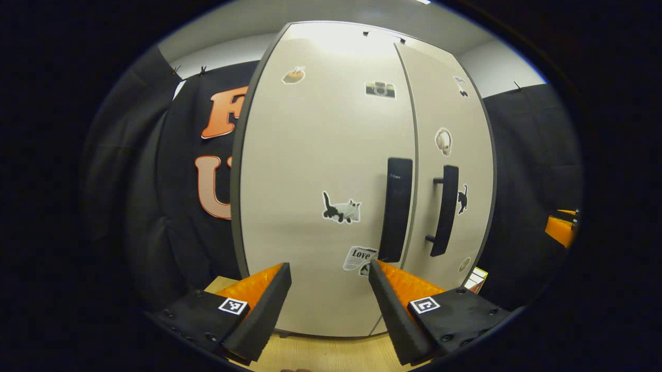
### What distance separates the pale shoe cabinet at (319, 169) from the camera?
~24 centimetres

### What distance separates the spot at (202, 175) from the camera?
~65 centimetres

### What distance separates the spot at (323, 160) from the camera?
~24 centimetres

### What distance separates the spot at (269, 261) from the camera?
~24 centimetres

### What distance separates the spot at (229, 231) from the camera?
~69 centimetres

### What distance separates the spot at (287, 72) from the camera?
~24 centimetres

